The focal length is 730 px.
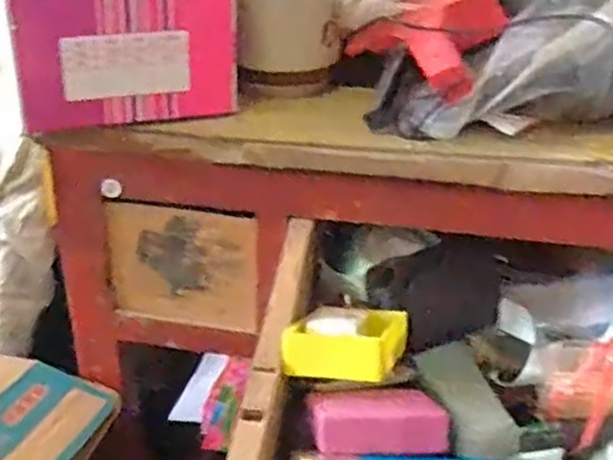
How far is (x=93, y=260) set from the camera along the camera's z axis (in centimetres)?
61.6

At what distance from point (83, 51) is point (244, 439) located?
0.283m

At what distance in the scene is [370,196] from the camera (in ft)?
1.797

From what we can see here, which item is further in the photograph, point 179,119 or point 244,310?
point 244,310

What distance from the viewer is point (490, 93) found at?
505 mm

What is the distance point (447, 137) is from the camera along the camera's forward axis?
0.517 m

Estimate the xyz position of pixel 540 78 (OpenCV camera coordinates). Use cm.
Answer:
(15.5, -10.2, 50.3)

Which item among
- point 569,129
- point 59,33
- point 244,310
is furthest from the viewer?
point 244,310

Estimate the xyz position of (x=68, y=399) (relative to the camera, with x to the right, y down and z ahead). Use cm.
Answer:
(-21.4, 15.2, 64.2)

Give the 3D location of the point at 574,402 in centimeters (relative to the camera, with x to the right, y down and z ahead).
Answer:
(15.7, 10.2, 45.6)

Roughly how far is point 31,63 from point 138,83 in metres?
0.076

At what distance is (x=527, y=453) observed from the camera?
0.465 m

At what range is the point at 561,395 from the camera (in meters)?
0.459

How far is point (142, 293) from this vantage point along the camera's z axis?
2.054 feet

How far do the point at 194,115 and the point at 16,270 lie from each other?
39.2 cm

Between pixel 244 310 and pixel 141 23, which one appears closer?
pixel 141 23

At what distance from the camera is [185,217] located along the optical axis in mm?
590

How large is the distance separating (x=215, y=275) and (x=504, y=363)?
235mm

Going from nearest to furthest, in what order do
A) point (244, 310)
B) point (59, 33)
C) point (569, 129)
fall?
point (59, 33) → point (569, 129) → point (244, 310)

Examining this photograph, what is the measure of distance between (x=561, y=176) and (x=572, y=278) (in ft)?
0.418

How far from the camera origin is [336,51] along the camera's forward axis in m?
0.590

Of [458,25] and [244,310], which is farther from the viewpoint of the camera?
[244,310]

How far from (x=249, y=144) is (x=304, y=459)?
22.1 cm
